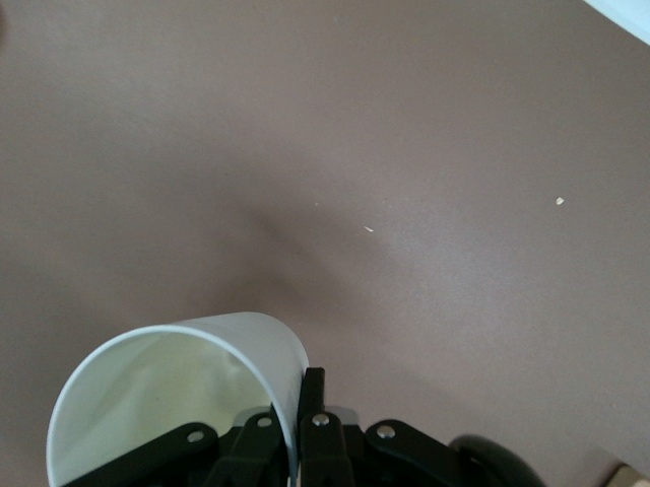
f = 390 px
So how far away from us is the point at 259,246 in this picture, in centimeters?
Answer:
Depth: 26.9 centimeters.
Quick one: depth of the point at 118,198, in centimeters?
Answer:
Looks like 27.3 centimeters.
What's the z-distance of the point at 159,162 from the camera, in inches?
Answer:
Close to 10.7 inches.
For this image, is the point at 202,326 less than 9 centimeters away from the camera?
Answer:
nope
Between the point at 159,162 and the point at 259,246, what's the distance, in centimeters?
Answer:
About 9.0 centimeters apart.
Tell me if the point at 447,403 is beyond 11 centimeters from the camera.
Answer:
yep
